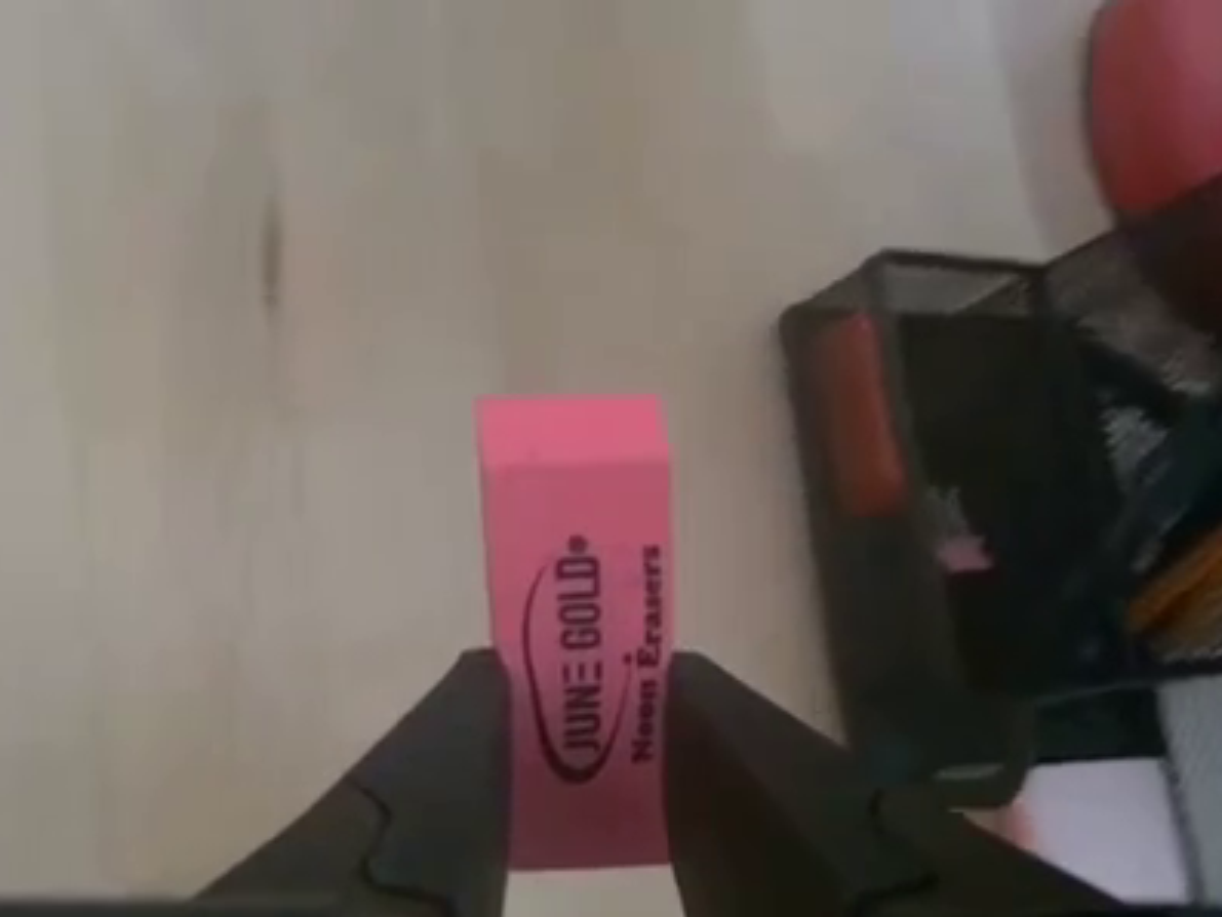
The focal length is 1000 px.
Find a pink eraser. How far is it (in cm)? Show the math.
Location: (570, 620)
Edge pixels: (572, 398), (588, 866)
Size in pixels = sqrt((588 - 572)**2 + (866 - 398)**2) = 468 px
True size ~ 5.0 cm
Depth = focal length * true size / size in pixels = 1000 * 5.0 / 468 = 10.7 cm
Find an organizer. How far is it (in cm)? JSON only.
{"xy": [1026, 524], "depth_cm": 25.4}
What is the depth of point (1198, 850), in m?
0.26
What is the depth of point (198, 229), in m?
0.21
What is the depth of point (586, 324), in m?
0.24
